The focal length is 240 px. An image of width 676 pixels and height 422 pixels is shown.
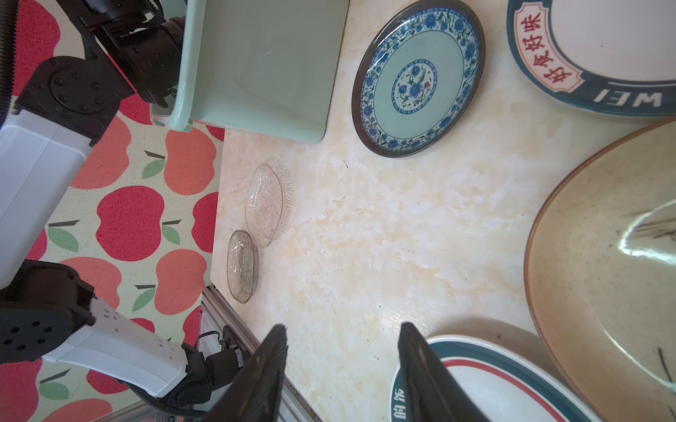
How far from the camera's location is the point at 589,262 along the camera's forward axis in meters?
0.16

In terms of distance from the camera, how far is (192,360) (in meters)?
0.45

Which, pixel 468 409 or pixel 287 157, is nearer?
pixel 468 409

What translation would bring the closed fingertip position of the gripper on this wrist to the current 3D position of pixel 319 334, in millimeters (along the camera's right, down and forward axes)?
(-32, 136, 258)

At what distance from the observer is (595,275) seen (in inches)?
6.13

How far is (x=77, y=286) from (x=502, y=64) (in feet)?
1.80

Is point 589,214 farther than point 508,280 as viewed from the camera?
No

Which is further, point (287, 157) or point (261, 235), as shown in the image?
point (261, 235)

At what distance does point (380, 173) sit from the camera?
0.29 m

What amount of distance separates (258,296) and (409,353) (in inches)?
18.70

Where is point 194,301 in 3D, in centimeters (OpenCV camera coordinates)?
(-46.8, 29.7, 74.6)

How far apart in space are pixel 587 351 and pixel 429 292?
112 mm

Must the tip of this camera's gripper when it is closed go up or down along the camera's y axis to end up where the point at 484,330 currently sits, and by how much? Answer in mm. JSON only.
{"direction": "down", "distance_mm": 54}

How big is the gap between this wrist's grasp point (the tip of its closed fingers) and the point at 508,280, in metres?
0.17

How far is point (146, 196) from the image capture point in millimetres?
632

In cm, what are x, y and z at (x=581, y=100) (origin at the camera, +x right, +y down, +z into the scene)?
(15.9, -6.3, 15.7)

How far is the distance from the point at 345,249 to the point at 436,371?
0.26m

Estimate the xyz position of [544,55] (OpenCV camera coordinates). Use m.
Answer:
(0.152, -0.102, 0.176)

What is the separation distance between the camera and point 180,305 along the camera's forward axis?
720mm

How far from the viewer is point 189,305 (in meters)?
0.74

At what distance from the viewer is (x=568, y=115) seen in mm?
174

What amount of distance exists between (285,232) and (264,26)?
290mm

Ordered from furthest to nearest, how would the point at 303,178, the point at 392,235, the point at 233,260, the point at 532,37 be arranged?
the point at 233,260 > the point at 303,178 > the point at 392,235 > the point at 532,37

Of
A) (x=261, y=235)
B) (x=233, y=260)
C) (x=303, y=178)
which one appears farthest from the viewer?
(x=233, y=260)

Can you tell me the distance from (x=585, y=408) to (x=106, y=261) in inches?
34.10

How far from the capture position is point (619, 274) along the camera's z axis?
149mm

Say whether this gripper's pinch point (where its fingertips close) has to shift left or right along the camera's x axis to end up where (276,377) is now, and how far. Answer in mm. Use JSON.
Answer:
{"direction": "left", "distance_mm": 22}
